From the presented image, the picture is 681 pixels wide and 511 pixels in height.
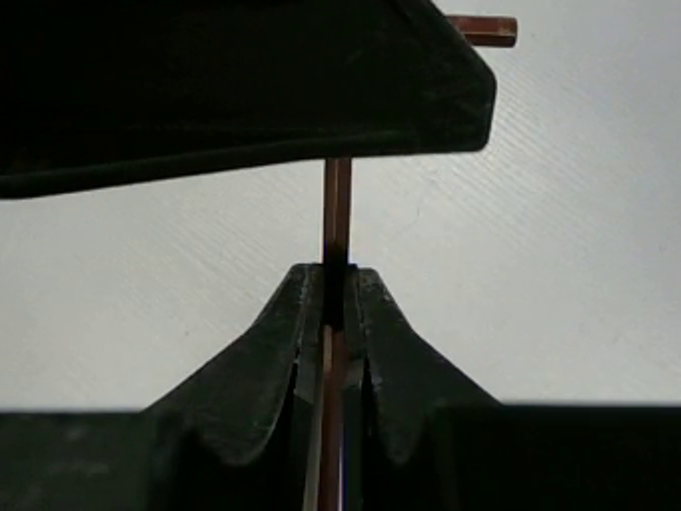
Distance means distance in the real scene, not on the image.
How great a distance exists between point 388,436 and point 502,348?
1.078 ft

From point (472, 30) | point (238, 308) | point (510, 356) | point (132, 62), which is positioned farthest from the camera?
point (238, 308)

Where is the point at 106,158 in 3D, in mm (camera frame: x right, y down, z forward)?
(-30, -13, 101)

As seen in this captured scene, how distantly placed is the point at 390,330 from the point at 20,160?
0.174ft

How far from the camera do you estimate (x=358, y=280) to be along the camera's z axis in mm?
134

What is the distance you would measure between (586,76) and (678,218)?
85 mm

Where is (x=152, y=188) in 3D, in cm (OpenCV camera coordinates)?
(-10.4, -3.7, 43.4)

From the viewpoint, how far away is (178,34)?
96mm

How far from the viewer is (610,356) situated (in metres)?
0.383

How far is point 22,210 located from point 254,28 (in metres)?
0.387

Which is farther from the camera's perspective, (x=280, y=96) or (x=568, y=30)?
(x=568, y=30)

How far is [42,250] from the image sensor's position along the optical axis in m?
0.439

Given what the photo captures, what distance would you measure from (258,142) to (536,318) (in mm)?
308

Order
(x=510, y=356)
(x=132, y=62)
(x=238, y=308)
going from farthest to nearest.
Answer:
(x=238, y=308)
(x=510, y=356)
(x=132, y=62)

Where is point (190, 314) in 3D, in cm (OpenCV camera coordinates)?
(-7.9, 3.0, 42.0)

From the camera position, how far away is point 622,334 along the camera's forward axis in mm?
383

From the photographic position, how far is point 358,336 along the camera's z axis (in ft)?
0.352

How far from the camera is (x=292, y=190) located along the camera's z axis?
420mm

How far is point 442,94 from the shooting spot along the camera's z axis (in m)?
0.108

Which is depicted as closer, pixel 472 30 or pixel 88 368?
pixel 472 30

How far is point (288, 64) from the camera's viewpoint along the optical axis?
0.332 feet

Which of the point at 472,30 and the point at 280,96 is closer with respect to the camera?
the point at 280,96

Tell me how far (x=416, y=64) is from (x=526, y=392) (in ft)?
1.006
